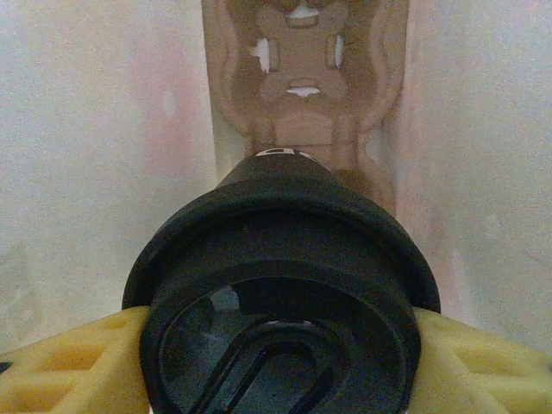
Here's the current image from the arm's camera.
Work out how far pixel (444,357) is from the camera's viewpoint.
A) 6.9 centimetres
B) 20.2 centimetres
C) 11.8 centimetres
A) 6.9 centimetres

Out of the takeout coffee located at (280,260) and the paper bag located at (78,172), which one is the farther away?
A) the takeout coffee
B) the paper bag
B) the paper bag

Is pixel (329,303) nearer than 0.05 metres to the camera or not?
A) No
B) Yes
A) No

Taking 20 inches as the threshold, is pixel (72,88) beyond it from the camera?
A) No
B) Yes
A) No

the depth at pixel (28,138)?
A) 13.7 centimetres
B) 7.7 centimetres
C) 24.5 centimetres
C) 24.5 centimetres

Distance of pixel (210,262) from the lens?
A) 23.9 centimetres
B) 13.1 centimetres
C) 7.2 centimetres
C) 7.2 centimetres

